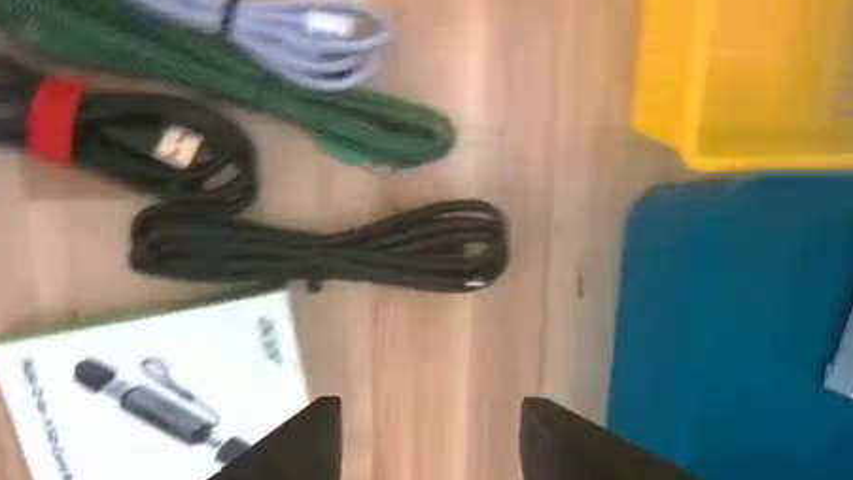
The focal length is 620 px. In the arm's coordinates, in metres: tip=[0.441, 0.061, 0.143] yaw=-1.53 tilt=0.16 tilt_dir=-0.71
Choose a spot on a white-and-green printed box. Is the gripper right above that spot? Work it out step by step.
White-and-green printed box: at (156, 424)
Spot straight below the gripper: (365, 276)
Error right in the picture ≈ -0.084 m
Error up in the picture ≈ -0.058 m
Picture right, in the arm's axes = (cos(yaw), sin(yaw)) = (cos(-1.53), sin(-1.53)) = (0.041, -0.999)
Picture up, in the arm's axes = (-sin(yaw), cos(yaw)) = (0.999, 0.041)
Move = error right * picture right + error up * picture up = -0.084 * (0.041, -0.999) + (-0.058) * (0.999, 0.041) = (-0.061, 0.082) m
Goal = tip + move = (0.441, 0.061) + (-0.061, 0.082) = (0.380, 0.143) m
Length of the move = sqrt((-0.061)^2 + 0.082^2) = 0.102 m
Lined up (within 0.02 m)? 0.102 >= 0.02, so no
